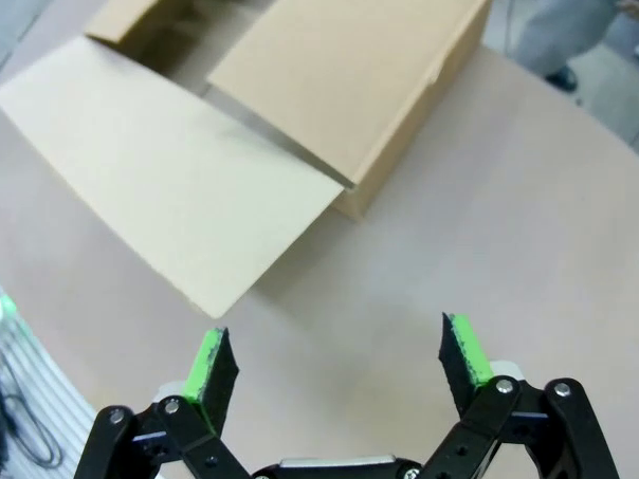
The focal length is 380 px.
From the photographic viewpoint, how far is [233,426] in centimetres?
35.1

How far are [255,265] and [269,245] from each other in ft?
0.052

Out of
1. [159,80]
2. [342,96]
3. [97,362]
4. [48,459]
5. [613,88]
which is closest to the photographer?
[342,96]

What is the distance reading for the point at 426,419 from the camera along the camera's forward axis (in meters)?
0.324

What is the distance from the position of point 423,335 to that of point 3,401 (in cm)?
78.5

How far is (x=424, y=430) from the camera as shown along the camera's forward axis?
0.322 metres

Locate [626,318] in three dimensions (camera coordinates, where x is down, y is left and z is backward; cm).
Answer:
(8.1, -31.7, -30.5)

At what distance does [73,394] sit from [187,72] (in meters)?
0.534

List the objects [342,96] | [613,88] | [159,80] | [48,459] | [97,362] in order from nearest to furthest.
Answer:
[342,96] → [159,80] → [97,362] → [48,459] → [613,88]

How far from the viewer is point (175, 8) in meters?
0.412

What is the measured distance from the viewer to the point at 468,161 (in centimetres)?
35.9

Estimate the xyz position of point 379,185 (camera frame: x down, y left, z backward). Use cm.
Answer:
(-4.9, -5.4, -34.8)

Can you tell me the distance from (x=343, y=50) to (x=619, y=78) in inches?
66.00

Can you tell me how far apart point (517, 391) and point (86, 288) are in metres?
0.453

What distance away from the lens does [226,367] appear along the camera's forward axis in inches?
5.06

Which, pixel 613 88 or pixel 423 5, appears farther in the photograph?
pixel 613 88

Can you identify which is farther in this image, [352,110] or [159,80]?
[159,80]

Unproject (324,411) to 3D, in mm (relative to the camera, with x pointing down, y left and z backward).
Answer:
(162, -4, -340)

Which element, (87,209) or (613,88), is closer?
(87,209)

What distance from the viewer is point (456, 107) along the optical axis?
0.370 m

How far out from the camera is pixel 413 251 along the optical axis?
35.3cm

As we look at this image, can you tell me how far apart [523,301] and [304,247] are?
0.217 metres

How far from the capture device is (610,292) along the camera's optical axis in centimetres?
31.3
